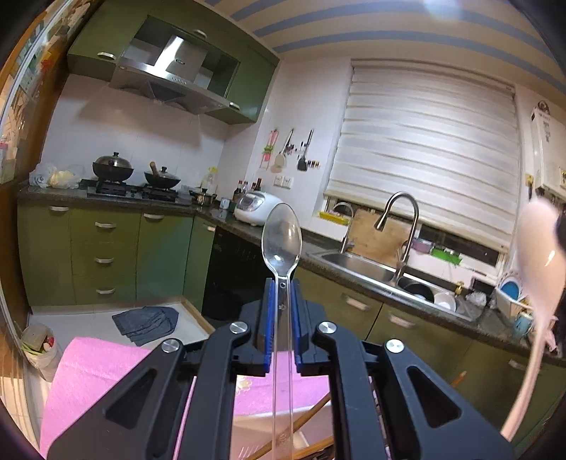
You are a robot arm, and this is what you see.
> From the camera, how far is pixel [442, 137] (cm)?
Pixel [442, 137] is at a depth of 103.6 centimeters.
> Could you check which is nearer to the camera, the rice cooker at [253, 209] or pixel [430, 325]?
Looking at the rice cooker at [253, 209] and pixel [430, 325], what sits nearer the lens is pixel [430, 325].
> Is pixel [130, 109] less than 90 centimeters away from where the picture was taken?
No.
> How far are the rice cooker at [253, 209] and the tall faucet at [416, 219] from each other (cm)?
Going straight from the rice cooker at [253, 209] to the tall faucet at [416, 219] covers 93.9 centimeters.
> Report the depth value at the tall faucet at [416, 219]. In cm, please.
The camera is separated from the tall faucet at [416, 219] by 98.5 centimeters.
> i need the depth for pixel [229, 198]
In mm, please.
Pixel [229, 198] is at a depth of 1915 millimeters.
